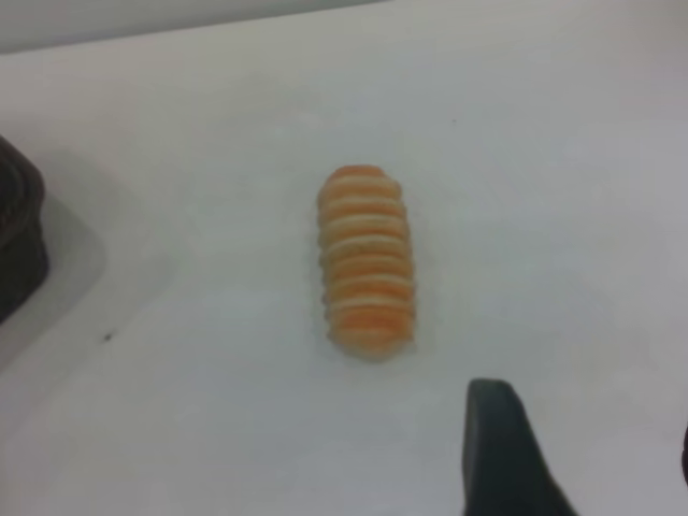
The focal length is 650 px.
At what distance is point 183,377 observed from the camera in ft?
1.455

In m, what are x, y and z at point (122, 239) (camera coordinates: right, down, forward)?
(-0.169, -0.019, 0.513)

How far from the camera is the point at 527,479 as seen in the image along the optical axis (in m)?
0.090

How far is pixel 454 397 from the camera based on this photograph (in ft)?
1.352

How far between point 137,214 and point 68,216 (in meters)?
0.057

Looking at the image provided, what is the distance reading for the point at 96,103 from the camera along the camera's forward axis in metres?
0.601

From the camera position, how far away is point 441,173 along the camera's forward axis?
1.669ft

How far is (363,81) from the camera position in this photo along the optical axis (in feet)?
1.885

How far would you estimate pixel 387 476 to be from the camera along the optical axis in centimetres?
39.1

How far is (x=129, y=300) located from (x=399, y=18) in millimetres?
354

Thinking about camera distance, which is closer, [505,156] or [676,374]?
[676,374]

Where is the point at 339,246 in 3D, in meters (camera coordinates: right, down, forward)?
(0.000, -0.011, 0.439)

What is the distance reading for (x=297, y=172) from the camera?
1.733 ft

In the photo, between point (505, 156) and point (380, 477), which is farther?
point (505, 156)

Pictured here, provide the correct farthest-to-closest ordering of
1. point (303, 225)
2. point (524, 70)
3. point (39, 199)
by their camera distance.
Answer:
1. point (524, 70)
2. point (303, 225)
3. point (39, 199)

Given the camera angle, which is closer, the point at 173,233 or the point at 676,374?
the point at 676,374

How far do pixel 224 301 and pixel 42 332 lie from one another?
133mm

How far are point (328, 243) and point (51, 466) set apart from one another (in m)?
0.229

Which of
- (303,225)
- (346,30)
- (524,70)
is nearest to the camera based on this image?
(303,225)

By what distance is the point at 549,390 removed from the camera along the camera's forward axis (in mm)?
407

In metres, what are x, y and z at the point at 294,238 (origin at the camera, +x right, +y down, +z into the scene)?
(-0.034, -0.019, 0.494)

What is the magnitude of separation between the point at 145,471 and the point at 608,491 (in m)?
0.276

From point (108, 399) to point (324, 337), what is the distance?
0.150 metres
